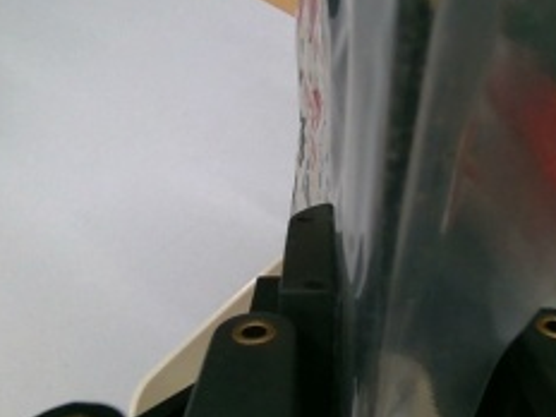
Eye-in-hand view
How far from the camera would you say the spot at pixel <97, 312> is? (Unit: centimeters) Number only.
32.5
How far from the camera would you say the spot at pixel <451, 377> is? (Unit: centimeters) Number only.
7.0
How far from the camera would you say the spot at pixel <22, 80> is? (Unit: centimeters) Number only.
45.1
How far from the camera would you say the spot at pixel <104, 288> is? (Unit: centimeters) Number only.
33.4
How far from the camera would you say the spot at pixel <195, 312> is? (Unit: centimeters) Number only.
32.4
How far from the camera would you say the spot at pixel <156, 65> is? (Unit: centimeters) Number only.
46.7
